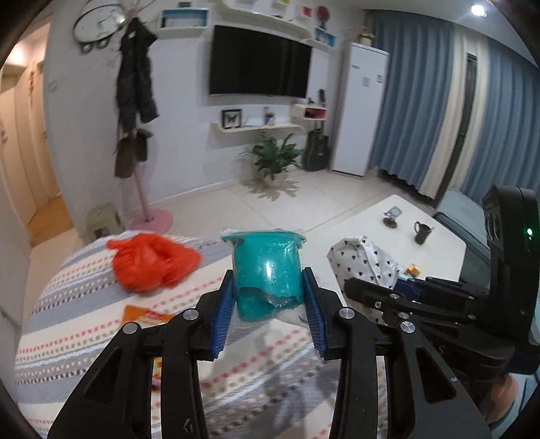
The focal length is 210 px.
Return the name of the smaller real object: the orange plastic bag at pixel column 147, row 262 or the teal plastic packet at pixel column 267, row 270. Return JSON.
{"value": "teal plastic packet"}
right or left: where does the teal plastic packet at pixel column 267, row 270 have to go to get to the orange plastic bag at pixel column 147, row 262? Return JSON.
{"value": "left"}
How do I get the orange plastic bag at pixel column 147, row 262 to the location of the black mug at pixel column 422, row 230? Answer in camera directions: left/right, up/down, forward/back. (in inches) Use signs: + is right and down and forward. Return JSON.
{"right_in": 37.2, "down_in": -0.5, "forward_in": 25.0}
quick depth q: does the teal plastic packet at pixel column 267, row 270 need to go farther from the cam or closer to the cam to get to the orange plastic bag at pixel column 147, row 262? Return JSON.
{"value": "farther"}
